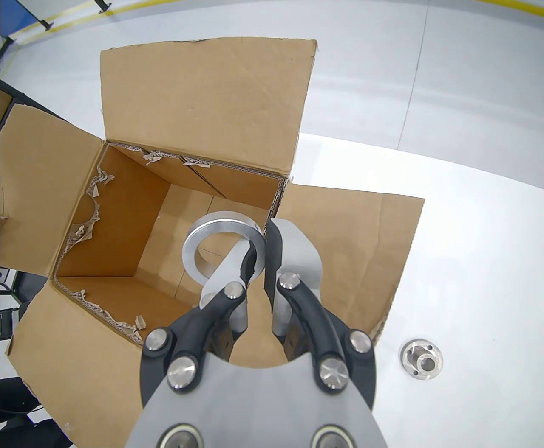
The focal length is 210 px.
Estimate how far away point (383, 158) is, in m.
0.353
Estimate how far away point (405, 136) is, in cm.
91.1
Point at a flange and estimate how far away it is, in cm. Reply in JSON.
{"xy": [421, 354], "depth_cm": 28.6}
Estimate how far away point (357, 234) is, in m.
0.160
